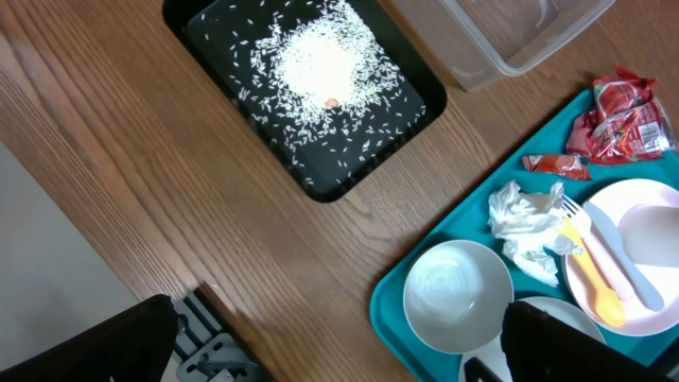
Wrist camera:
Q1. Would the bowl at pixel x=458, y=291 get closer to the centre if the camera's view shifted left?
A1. no

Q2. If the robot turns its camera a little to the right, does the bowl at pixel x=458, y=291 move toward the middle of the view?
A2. yes

